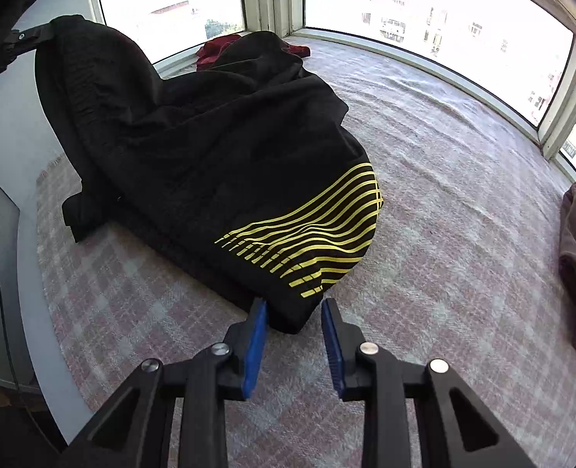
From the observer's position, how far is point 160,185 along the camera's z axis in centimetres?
17.3

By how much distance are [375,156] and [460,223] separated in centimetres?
9.4

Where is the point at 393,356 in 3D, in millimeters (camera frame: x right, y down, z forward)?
(36, 42, 68)

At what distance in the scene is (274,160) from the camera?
17.7 centimetres

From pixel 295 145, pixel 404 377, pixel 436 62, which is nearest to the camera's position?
pixel 404 377

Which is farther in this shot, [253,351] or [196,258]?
[196,258]

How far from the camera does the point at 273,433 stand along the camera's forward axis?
0.094m

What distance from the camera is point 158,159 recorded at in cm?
17.8

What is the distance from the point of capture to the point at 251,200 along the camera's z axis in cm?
16.7

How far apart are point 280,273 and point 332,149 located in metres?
0.100

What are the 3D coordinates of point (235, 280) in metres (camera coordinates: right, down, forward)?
(-0.031, 0.027, 0.137)

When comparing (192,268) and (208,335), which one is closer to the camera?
(208,335)

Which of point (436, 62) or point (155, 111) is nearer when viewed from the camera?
point (155, 111)

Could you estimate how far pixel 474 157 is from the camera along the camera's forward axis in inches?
7.92

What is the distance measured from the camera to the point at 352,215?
0.493ft

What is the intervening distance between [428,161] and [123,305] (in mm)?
286

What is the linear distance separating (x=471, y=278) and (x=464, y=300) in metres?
0.019

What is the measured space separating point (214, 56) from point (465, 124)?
40.5 centimetres

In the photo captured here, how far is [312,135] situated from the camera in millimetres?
180

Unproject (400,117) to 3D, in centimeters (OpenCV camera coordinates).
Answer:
(13.1, -14.0, 23.5)

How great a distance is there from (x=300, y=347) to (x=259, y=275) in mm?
47

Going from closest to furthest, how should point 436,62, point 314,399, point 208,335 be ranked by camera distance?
point 314,399 → point 208,335 → point 436,62

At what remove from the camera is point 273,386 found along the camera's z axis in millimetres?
109
